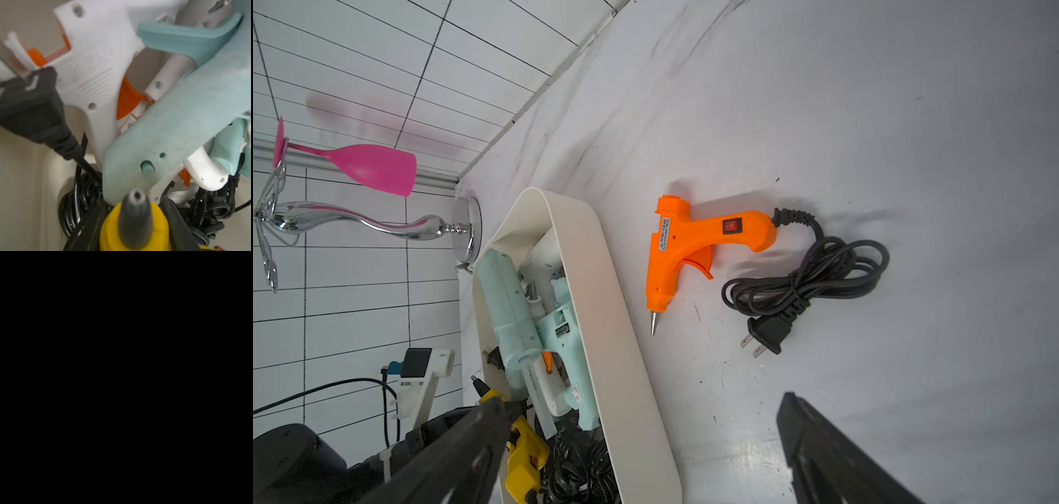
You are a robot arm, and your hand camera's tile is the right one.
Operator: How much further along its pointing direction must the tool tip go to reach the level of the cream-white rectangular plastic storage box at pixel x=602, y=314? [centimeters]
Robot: 16.1 cm.
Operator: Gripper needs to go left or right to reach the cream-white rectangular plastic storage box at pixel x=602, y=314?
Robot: Looks like left.
